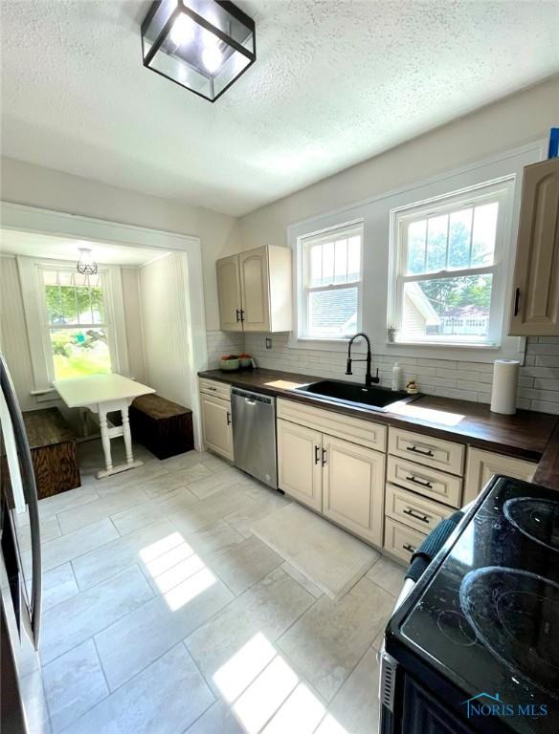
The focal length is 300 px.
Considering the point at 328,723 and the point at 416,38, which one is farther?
the point at 416,38

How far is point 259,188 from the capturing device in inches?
112

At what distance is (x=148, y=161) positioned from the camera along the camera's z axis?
2320 mm

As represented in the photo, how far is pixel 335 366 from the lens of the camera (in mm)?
2795

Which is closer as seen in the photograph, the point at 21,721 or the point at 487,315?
the point at 21,721

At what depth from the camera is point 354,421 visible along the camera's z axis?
192 cm

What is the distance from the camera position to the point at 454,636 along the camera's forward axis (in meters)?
0.54

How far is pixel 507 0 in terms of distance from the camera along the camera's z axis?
1203 millimetres

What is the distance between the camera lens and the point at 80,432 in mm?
3873

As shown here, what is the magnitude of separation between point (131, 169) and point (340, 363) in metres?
2.35

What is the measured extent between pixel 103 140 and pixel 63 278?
7.60ft

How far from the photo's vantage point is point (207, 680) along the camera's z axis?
128 cm

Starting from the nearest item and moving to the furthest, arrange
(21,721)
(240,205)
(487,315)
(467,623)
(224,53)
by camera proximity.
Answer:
(467,623)
(21,721)
(224,53)
(487,315)
(240,205)

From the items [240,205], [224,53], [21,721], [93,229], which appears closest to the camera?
[21,721]

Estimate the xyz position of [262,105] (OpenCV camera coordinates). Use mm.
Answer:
(-97, -1510, 1753)

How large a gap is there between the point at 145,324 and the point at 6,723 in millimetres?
4184

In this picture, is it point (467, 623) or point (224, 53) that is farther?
point (224, 53)

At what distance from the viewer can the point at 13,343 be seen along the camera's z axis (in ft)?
11.2

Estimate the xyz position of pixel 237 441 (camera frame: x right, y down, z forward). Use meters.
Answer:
(-0.40, 0.71, 2.91)

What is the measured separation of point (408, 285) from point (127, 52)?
2072 mm

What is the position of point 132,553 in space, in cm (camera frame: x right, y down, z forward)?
(-95, 121, 197)

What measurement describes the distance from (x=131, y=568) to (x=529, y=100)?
3520 millimetres

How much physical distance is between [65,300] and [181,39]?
343 cm
